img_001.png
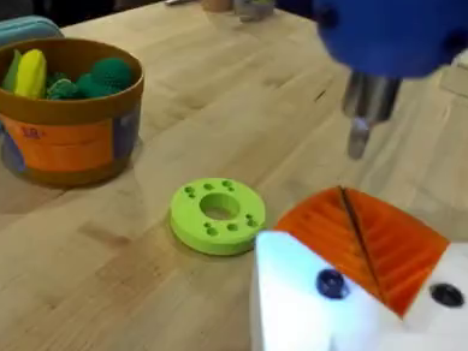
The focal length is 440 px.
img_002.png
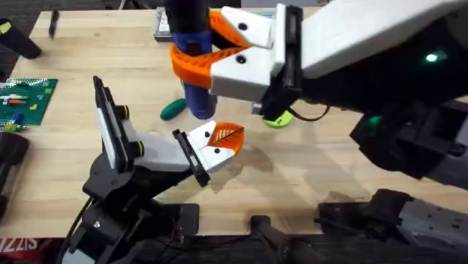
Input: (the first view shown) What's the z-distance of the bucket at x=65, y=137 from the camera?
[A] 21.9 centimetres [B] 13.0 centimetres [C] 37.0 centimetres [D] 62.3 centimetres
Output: C
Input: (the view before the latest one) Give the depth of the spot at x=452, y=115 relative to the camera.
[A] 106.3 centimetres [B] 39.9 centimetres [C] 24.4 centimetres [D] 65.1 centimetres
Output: D
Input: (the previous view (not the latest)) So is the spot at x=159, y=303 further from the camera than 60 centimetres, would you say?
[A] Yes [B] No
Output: B
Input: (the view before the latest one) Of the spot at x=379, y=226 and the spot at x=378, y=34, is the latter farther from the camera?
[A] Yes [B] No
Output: A
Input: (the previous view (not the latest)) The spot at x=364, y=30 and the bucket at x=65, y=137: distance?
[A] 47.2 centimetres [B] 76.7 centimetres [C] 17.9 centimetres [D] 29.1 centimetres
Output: D
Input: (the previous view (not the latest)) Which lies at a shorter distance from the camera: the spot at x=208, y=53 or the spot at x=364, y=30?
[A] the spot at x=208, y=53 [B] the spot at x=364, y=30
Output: B
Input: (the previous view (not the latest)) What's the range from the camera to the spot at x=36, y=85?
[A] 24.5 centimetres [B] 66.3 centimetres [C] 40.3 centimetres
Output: C
